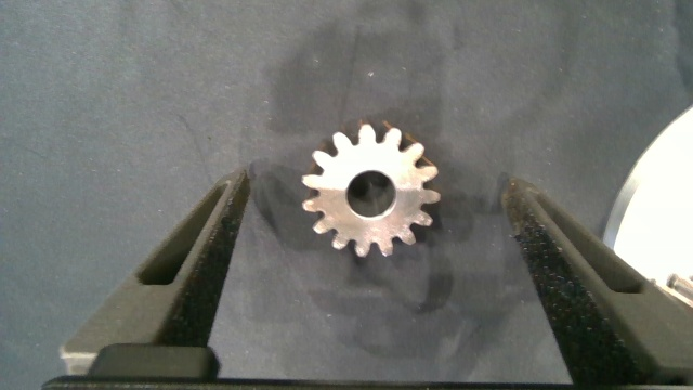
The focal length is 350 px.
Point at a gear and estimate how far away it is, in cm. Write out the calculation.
Position in the image: (369, 166)
Edges: (367, 125), (373, 241)
Size in pixels = √((373 − 367)² + (241 − 125)²) = 116 px
True size ≈ 3.7 cm
Depth = focal length × true size / size in pixels = 350 × 3.7 / 116 = 11.2 cm
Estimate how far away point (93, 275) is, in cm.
14.4
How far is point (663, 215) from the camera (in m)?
0.129
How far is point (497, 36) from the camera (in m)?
0.118
